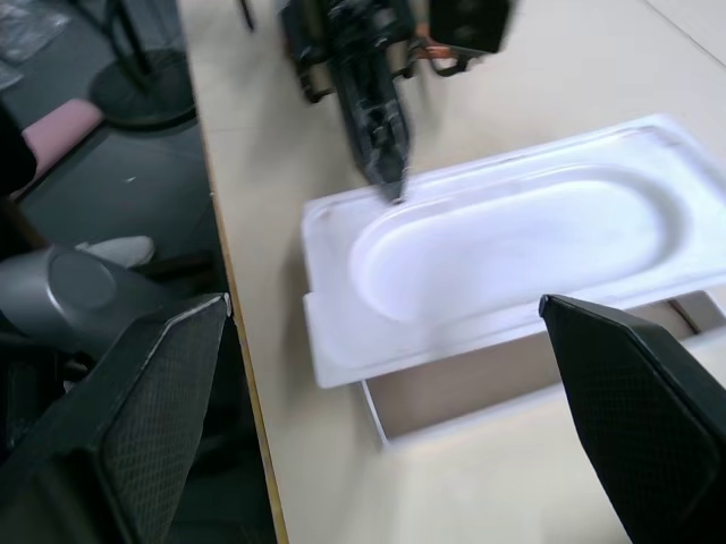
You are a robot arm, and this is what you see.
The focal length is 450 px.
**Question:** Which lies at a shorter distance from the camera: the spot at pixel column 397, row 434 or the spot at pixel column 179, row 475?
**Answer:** spot at pixel column 179, row 475

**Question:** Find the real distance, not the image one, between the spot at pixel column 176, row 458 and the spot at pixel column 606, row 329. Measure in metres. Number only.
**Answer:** 0.075

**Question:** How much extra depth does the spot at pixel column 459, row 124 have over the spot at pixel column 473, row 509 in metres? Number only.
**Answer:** 0.121

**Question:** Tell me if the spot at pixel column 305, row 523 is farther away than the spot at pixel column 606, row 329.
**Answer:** Yes

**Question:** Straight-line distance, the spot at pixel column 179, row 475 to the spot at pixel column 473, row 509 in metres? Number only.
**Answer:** 0.142

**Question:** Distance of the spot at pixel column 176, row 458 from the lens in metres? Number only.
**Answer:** 0.071

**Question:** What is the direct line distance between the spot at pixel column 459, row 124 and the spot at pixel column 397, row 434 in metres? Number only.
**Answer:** 0.204

